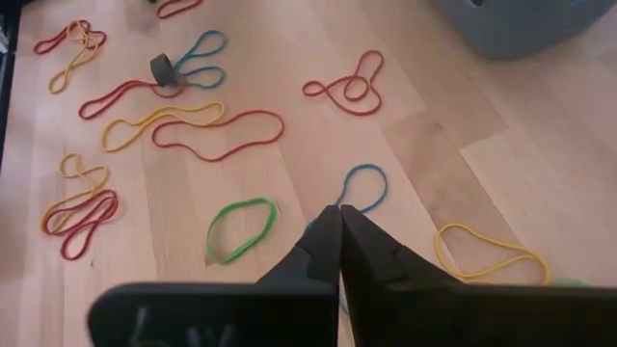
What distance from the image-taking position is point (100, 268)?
28.3 centimetres

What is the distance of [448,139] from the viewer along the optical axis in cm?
26.2

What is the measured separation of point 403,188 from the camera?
0.253 m

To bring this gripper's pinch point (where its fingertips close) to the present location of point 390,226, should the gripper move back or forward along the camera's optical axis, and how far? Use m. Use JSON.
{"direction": "forward", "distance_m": 0.133}

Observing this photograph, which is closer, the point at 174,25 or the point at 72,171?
the point at 72,171

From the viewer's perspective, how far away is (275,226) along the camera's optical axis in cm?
26.4

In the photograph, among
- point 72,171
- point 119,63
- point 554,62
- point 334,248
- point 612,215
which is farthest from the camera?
point 119,63

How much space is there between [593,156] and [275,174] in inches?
9.79

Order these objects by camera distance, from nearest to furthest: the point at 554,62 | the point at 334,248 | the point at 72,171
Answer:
1. the point at 334,248
2. the point at 554,62
3. the point at 72,171

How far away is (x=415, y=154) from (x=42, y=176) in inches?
15.73

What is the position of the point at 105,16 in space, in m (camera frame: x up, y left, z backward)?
(0.227, 0.295, -0.452)

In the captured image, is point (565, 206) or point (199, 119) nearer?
point (565, 206)

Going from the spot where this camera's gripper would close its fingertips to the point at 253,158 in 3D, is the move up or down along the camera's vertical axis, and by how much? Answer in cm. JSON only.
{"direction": "up", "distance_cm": 3.2}

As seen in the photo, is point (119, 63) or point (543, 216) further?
point (119, 63)

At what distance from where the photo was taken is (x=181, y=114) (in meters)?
0.340

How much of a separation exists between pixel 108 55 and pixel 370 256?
47.7 centimetres

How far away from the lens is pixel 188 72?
1.191 feet

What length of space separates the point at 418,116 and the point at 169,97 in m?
0.271

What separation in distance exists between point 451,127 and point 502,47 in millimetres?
81

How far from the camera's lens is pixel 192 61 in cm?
37.2

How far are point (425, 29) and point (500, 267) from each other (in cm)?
23.4

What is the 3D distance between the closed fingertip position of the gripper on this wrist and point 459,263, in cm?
15.5

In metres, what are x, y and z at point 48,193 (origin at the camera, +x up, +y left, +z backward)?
(-0.023, 0.283, -0.337)

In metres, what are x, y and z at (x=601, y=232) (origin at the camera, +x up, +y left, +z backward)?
(-0.041, -0.199, -0.210)

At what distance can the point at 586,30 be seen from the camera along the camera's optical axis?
274 mm

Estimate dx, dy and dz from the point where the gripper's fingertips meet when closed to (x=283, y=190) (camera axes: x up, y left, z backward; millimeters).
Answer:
(3, 32, -167)

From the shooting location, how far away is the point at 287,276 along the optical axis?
2.36 inches
